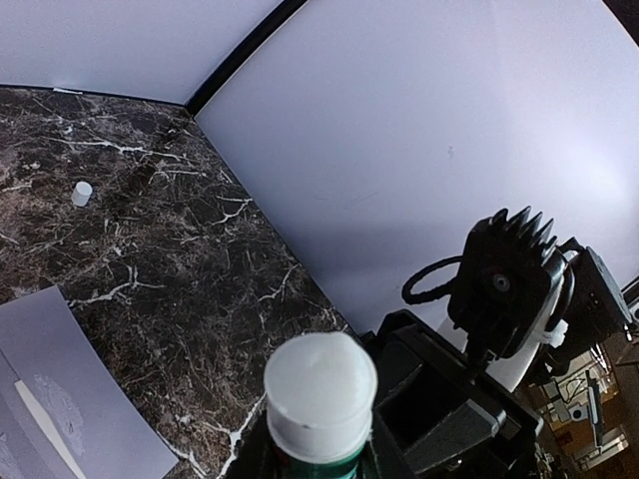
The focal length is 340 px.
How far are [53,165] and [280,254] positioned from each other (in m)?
0.452

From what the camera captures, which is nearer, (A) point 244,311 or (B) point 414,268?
(A) point 244,311

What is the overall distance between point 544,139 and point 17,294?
0.874 meters

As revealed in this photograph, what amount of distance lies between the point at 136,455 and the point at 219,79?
0.812m

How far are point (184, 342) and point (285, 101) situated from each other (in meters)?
0.588

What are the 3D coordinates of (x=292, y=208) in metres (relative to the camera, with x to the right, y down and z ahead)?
(-0.045, -0.077, 0.798)

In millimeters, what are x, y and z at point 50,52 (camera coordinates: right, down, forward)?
(-422, -305, 383)

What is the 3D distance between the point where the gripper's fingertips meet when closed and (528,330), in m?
0.085

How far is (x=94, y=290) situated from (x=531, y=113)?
0.802m

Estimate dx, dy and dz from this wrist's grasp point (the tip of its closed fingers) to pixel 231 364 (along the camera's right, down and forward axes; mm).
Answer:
(-107, 107, 326)

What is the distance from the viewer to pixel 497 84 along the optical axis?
58.5cm

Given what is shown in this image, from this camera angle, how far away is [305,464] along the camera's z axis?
0.062 m

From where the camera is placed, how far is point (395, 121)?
0.678m

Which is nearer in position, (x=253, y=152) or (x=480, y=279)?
(x=480, y=279)

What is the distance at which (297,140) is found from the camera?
29.95 inches

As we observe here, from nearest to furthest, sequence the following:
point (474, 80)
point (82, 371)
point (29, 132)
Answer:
1. point (82, 371)
2. point (29, 132)
3. point (474, 80)

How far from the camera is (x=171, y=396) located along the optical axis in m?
0.323

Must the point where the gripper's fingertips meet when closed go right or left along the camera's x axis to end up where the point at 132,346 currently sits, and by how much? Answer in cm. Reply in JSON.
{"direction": "left", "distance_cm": 19.6}

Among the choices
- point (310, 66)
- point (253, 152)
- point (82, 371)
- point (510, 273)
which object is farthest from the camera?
point (253, 152)

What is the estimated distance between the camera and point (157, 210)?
48.4cm

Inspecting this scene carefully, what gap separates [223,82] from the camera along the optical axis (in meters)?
0.789

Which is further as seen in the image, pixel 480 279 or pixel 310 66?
pixel 310 66

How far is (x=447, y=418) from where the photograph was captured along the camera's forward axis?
0.122m

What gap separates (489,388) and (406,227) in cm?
59.1

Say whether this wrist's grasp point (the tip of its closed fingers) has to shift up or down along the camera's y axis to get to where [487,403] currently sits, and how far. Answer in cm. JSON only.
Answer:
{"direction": "down", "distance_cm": 2.1}

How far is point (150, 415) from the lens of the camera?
0.290 meters

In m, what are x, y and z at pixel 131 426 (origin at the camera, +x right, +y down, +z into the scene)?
(-0.173, 0.178, 0.265)
